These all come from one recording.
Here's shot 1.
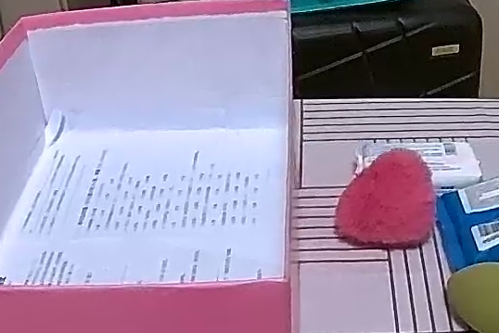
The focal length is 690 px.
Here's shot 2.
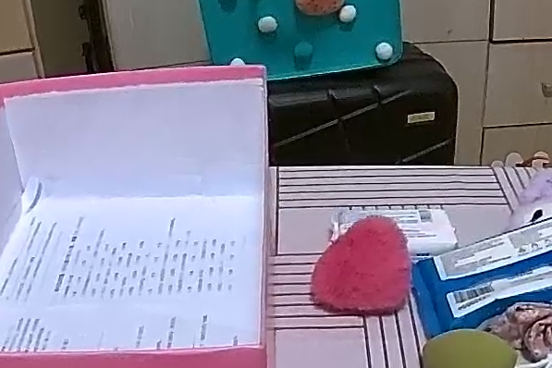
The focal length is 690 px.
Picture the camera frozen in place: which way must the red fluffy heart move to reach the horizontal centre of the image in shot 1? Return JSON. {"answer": "left"}
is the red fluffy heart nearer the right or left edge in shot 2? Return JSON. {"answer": "right"}
